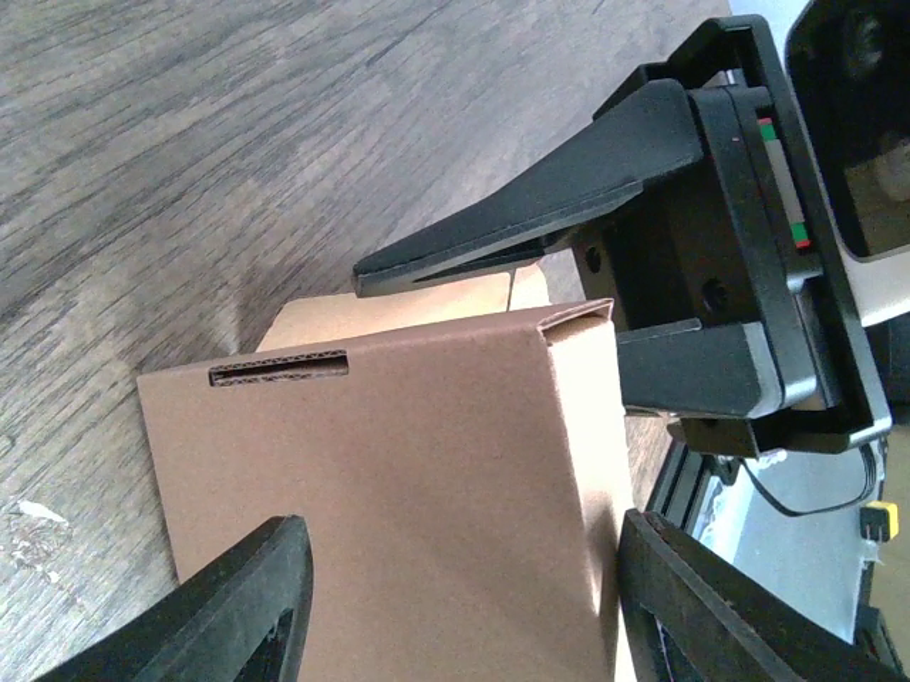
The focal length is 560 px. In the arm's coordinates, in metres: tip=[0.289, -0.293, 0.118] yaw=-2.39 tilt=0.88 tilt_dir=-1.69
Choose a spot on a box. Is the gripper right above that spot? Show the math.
Box: at (447, 455)
Spot straight below the gripper: (464, 548)
Gap right in the picture ~ -0.006 m
Gap up in the picture ~ 0.017 m
Picture right, in the arm's axes = (cos(yaw), sin(yaw)) = (cos(-2.39), sin(-2.39)) = (-0.731, -0.683)
Picture up, in the arm's axes = (-sin(yaw), cos(yaw)) = (0.683, -0.731)
Move = gap right * picture right + gap up * picture up = -0.006 * (-0.731, -0.683) + 0.017 * (0.683, -0.731) = (0.016, -0.008) m
New position = tip + move = (0.289, -0.293) + (0.016, -0.008) = (0.305, -0.301) m
Distance to move = sqrt(0.016**2 + (-0.008)**2) = 0.018 m
Lined up (within 0.02 m)? 0.018 < 0.02, so yes
